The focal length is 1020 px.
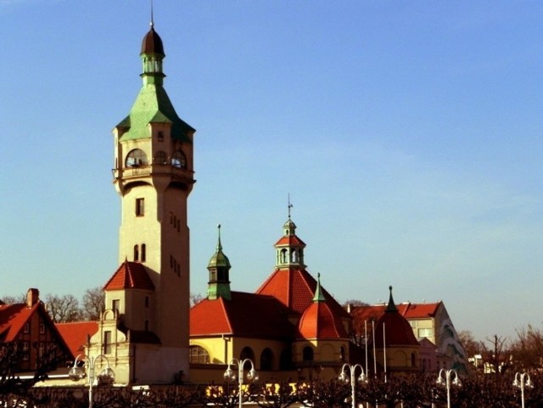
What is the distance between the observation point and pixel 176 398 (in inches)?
2448

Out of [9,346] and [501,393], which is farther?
[501,393]

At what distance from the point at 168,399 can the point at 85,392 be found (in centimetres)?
518

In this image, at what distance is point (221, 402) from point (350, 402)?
1183 cm

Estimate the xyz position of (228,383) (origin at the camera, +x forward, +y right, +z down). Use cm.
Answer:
(6450, -271, 1135)

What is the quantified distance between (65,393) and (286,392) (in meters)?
14.5

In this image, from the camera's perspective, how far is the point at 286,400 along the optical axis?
65.9 m

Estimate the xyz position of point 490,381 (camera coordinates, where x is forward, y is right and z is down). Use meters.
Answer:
(73.81, 15.88, 12.81)

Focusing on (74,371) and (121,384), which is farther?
(121,384)

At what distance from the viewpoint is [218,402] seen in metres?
62.9

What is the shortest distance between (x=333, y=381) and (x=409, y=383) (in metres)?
5.60

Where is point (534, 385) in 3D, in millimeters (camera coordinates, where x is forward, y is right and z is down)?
(74375, 19154, 13213)

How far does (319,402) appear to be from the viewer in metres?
67.0

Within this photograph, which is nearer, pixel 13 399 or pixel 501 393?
pixel 13 399

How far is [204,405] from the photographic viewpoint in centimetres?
6347

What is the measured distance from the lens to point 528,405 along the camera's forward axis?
71812 mm

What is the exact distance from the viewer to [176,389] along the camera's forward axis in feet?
211

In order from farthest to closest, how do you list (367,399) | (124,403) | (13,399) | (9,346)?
(367,399) > (124,403) > (13,399) > (9,346)

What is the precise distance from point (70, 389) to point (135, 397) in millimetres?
6718

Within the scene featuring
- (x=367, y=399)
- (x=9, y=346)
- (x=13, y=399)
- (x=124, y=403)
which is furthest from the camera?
(x=367, y=399)

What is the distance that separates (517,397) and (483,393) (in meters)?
2.43

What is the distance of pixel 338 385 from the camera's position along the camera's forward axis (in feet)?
228

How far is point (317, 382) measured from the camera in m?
70.9
